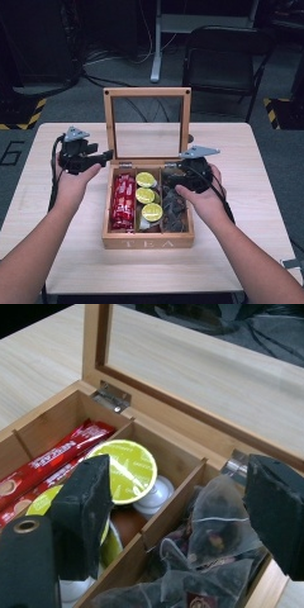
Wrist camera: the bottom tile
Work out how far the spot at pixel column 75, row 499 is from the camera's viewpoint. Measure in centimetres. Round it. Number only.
7

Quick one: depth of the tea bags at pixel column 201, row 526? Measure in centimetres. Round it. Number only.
17

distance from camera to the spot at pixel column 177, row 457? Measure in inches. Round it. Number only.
8

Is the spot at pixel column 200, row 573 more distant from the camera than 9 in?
no

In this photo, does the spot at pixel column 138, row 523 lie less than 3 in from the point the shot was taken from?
no

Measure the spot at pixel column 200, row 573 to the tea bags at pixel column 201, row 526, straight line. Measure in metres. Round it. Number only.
0.03

